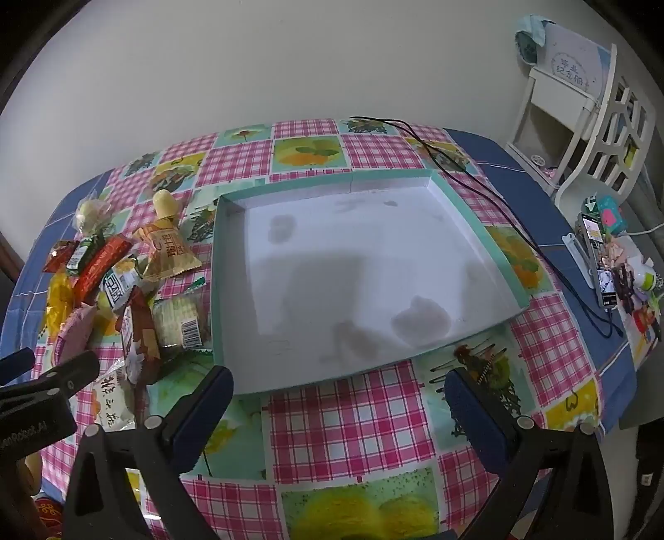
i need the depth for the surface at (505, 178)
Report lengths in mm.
389mm.
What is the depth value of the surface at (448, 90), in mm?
412mm.
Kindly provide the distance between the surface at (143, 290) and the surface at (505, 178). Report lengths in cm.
61.4cm.
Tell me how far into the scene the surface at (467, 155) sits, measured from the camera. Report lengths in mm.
413mm.
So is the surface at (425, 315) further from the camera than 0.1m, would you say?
Yep.
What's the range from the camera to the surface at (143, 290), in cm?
21.9cm.
